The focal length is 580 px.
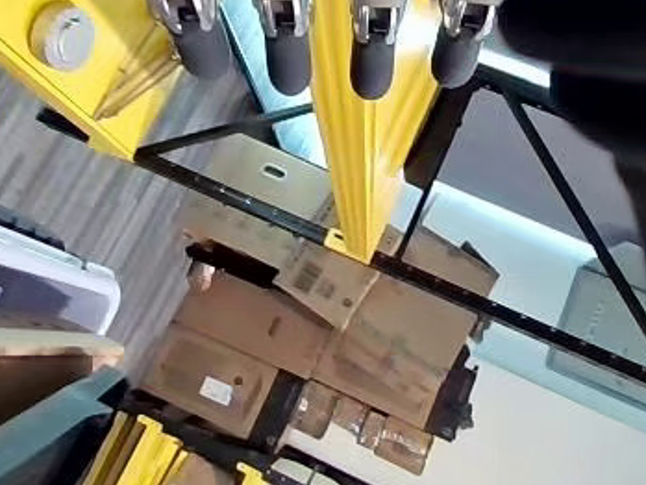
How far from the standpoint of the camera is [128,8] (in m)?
0.85

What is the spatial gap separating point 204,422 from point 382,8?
77.50 inches

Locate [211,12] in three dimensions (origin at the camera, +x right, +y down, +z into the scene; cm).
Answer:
(-2.7, -5.6, 14.1)

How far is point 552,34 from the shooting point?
6.5 cm

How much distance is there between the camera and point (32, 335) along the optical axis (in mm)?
480

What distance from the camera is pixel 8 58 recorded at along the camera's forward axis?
0.69m

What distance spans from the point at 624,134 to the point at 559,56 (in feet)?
0.04

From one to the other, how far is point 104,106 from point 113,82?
40 mm

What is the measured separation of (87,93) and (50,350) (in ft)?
1.62

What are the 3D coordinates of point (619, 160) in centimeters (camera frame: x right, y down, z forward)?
(3.6, -1.0, 7.0)

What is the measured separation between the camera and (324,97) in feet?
1.25

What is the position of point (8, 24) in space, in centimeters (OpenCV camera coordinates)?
(-36.1, -25.1, 67.5)

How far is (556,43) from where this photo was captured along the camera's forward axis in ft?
0.21

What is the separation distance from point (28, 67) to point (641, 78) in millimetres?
803

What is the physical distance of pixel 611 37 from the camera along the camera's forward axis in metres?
0.06

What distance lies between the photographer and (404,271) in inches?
39.77

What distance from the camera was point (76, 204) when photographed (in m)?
1.34
